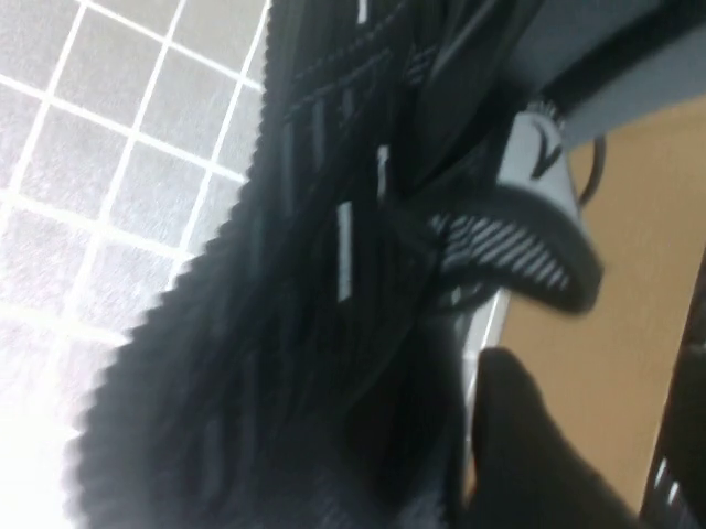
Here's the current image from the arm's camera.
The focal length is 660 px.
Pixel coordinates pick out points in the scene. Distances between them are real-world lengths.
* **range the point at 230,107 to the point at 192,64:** 27 millimetres.
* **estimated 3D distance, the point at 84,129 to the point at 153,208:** 47 millimetres.
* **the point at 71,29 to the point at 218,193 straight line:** 98 millimetres.
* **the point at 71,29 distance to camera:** 302 millimetres.
